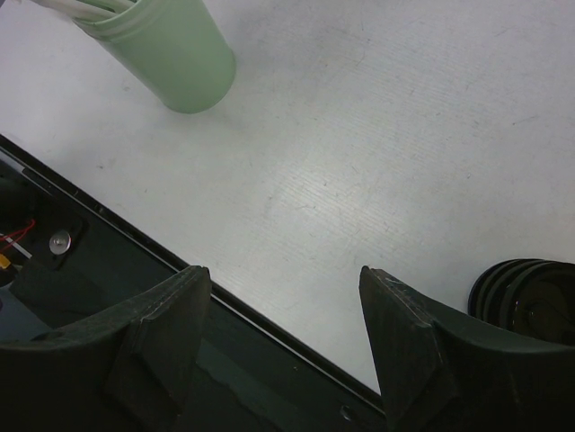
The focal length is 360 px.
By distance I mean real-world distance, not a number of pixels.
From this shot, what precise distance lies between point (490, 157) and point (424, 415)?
0.319 meters

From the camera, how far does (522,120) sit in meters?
0.339

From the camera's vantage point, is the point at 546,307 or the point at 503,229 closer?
the point at 546,307

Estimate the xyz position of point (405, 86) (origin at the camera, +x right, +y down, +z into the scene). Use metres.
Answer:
(0.127, -0.135, 0.372)

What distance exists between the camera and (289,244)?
0.367 metres

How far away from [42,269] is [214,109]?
0.936 ft

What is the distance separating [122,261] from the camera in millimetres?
406

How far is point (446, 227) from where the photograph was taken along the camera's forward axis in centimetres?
33.6

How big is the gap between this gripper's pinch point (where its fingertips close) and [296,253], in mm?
215

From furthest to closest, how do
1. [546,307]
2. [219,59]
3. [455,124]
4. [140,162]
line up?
1. [140,162]
2. [219,59]
3. [455,124]
4. [546,307]

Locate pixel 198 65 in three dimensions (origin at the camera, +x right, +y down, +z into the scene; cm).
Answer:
(-8.9, -15.2, 35.9)

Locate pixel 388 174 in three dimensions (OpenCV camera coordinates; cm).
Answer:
(10.4, -4.1, 35.8)

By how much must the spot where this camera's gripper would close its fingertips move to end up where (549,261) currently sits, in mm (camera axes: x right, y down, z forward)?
(198, 16, 109)

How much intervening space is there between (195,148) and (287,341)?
0.782 ft

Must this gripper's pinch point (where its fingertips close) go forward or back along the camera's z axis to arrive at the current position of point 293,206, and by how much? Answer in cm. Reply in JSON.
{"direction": "forward", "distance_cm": 22.4}

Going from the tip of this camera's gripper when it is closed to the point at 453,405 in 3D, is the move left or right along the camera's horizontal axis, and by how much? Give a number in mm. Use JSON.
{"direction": "right", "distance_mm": 37}

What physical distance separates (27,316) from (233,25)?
43.3 cm

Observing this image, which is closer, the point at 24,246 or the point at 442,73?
the point at 442,73

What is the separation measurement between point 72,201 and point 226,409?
1.015 feet

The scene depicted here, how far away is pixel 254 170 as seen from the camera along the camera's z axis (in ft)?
1.283

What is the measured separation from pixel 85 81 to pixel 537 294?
0.558 meters

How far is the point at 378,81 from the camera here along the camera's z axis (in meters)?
0.379

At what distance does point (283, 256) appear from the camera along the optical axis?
0.365 meters

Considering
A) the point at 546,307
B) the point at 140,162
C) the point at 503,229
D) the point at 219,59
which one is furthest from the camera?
the point at 140,162

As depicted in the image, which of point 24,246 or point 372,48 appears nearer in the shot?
point 372,48

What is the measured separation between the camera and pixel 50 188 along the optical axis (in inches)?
17.69

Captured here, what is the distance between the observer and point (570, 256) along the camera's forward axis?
30.9 centimetres
